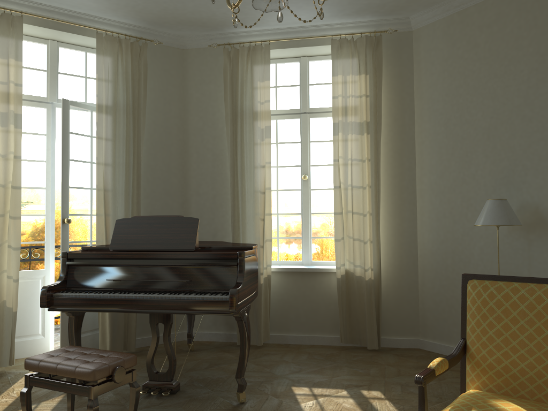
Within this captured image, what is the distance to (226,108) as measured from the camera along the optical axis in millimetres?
5450

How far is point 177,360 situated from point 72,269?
1569mm

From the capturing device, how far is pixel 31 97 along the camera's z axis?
506 centimetres

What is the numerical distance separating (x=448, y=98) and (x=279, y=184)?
2.13m

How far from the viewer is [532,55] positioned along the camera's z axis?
13.8 feet

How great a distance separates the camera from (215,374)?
14.2 feet

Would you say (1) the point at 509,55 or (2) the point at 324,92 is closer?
(1) the point at 509,55

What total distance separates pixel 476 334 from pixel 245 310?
5.84 ft

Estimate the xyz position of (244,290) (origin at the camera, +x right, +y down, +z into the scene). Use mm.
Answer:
(-218, 623, 3487)

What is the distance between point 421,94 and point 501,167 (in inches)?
49.4

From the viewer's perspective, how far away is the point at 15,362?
15.7ft

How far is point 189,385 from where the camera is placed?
4032 millimetres

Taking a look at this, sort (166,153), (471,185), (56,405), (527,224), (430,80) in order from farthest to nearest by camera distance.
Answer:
(166,153) > (430,80) > (471,185) > (527,224) > (56,405)

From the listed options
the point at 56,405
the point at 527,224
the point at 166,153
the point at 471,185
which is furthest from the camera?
the point at 166,153

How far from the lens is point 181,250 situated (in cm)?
369

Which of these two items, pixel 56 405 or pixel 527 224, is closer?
pixel 56 405

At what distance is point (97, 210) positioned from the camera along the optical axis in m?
4.94

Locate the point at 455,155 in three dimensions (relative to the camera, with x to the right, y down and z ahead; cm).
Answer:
(184, -51, 481)

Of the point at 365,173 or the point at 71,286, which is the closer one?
the point at 71,286

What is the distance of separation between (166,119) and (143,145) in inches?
20.3

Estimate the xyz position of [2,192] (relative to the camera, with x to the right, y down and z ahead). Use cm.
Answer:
(-255, -12, 447)

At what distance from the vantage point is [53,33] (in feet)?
16.5

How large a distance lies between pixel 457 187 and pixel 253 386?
2.76 m
